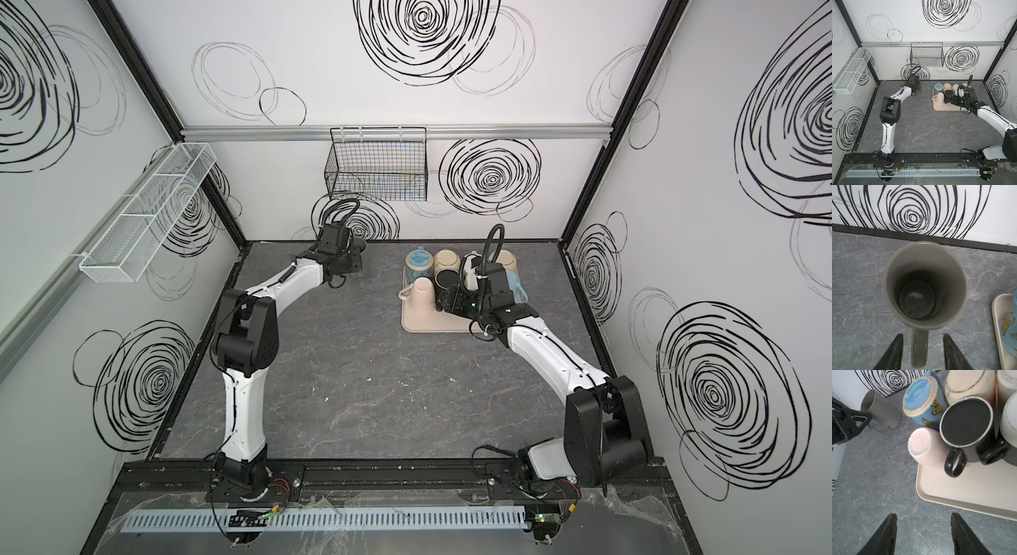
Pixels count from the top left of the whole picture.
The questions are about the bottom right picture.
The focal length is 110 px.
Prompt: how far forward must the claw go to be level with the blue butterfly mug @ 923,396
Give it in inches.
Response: Around 6.5 in to go.

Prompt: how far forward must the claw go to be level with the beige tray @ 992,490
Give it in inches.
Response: Around 3.7 in to go.

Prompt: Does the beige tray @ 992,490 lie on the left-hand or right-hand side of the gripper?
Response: Easy: right.

